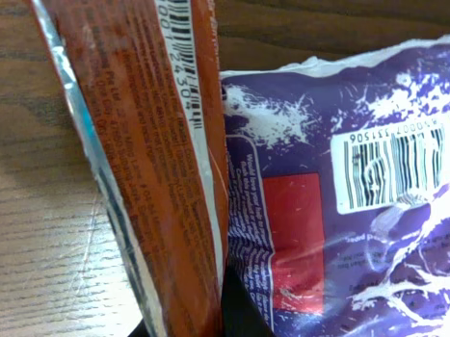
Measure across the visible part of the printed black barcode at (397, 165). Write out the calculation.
Real span ≈ 2.4 cm
Edge pixels: (393, 125), (402, 201)
Span in the image = √((402 - 393)² + (201 - 125)²) = 77 px
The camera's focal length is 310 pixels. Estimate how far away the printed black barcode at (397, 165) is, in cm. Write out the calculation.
Depth = focal length × real span / span in the image = 310 × 2.4 / 77 = 9.7 cm
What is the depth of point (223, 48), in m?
0.113
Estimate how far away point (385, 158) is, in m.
0.092
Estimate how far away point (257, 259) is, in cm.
9.2
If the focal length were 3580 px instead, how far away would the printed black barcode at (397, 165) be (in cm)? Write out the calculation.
Depth = focal length × real span / span in the image = 3580 × 2.4 / 77 = 111.6 cm
